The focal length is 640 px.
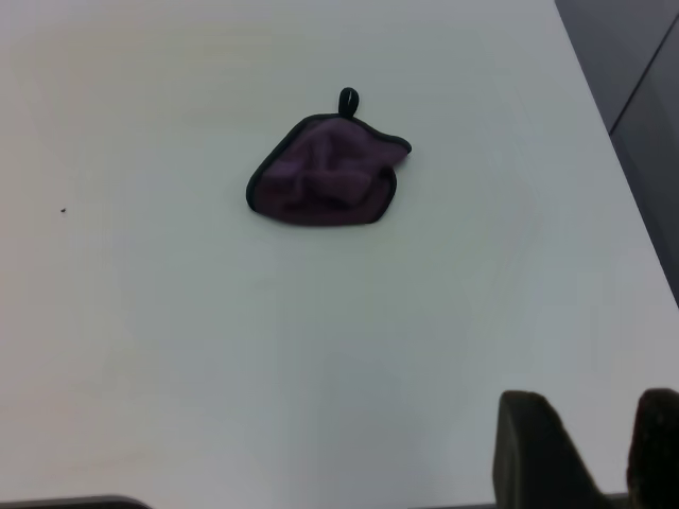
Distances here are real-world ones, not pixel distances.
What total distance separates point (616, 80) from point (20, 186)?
2.832 feet

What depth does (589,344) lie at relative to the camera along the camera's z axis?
20.85 inches

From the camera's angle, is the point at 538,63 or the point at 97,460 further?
the point at 538,63

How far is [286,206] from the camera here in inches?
22.43

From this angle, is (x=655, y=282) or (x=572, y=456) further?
(x=655, y=282)

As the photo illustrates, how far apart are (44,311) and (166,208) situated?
13.1 centimetres

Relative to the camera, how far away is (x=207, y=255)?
55.0cm

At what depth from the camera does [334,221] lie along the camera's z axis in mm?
572

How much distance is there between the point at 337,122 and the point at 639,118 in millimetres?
584

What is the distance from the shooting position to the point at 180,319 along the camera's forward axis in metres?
0.518

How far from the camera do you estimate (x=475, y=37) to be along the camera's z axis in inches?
28.01

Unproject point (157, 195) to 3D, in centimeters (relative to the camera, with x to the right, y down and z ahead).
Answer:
(-15.7, -5.8, 57.8)

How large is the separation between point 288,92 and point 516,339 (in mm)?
329

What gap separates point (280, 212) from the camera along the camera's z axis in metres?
0.569

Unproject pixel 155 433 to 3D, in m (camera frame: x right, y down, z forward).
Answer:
(-0.129, 0.126, 0.472)

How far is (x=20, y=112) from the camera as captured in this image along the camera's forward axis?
616 millimetres

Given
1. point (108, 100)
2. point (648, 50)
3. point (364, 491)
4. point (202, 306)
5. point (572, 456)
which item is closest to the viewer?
point (572, 456)

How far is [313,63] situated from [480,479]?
438mm

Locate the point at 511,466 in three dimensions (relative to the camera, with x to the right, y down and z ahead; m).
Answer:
(0.029, 0.034, 0.106)

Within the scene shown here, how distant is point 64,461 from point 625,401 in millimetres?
420

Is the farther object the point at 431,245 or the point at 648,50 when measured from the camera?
the point at 648,50

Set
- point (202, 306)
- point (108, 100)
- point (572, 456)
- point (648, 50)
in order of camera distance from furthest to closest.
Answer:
point (648, 50)
point (108, 100)
point (202, 306)
point (572, 456)

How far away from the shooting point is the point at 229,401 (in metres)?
0.487
